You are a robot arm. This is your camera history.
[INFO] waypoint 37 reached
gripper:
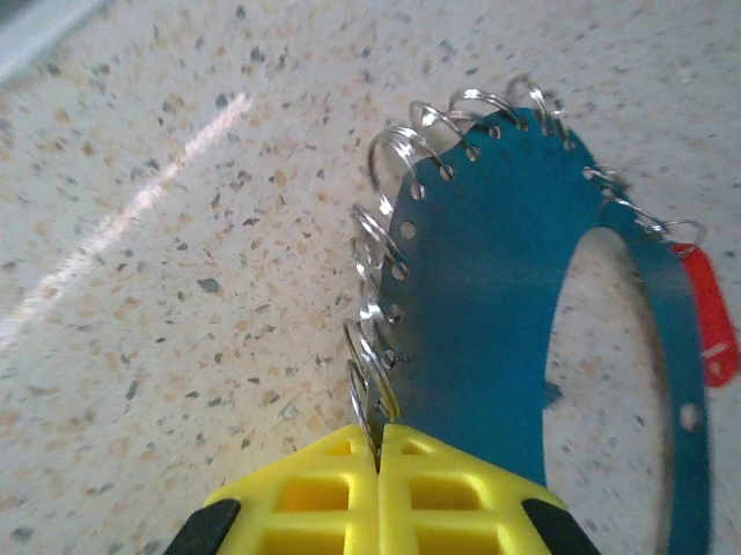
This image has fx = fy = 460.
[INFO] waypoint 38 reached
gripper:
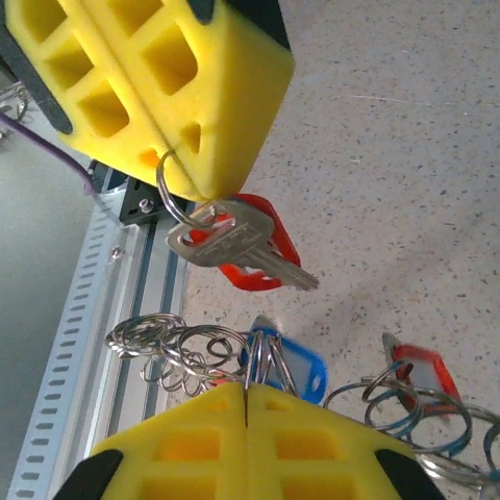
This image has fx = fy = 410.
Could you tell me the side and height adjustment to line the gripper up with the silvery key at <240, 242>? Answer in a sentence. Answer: The in-plane displacement between the gripper axis and the silvery key at <240, 242> amounts to 0.1 inches to the left and 1.2 inches up.
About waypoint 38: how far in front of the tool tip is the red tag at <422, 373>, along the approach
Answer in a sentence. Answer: The axial distance from the jaws to the red tag at <422, 373> is 3.7 inches.
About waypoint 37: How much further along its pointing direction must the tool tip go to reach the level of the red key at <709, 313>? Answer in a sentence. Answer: For the fingertips to be even with the red key at <709, 313>, the arm must advance 2.4 inches.
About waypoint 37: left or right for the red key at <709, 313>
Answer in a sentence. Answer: To reach the red key at <709, 313>, the hand has to go right.
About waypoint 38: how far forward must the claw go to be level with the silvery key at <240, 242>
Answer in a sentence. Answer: Depth-wise, along the approach, the silvery key at <240, 242> lies in front of the fingers by 0.8 inches.
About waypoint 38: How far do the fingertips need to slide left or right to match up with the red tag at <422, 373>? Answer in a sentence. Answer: With respect to the gripper tips, the lateral displacement of the red tag at <422, 373> is 3.6 inches to the right.
